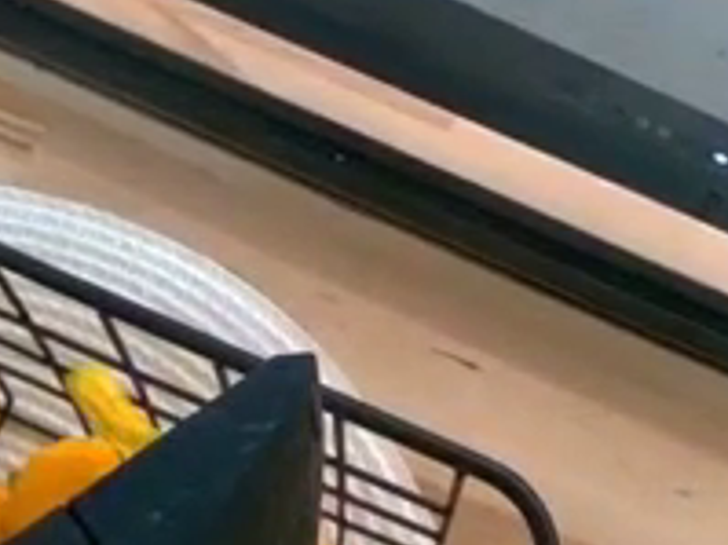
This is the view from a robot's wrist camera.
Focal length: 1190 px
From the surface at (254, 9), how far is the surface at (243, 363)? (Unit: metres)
Roughly 0.587 m in a straight line.
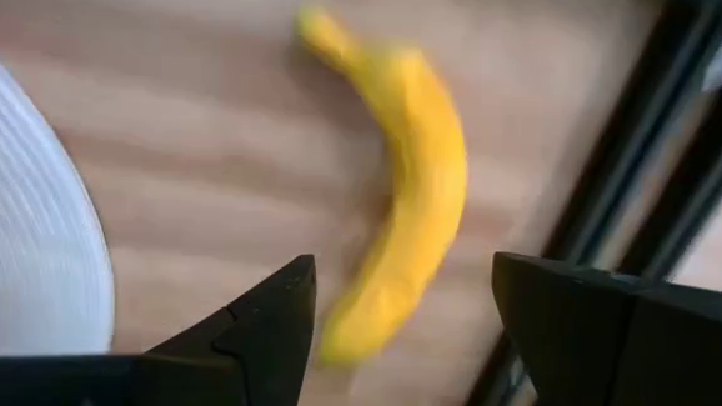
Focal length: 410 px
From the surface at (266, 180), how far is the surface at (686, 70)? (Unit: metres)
Roughly 0.210 m in a straight line.
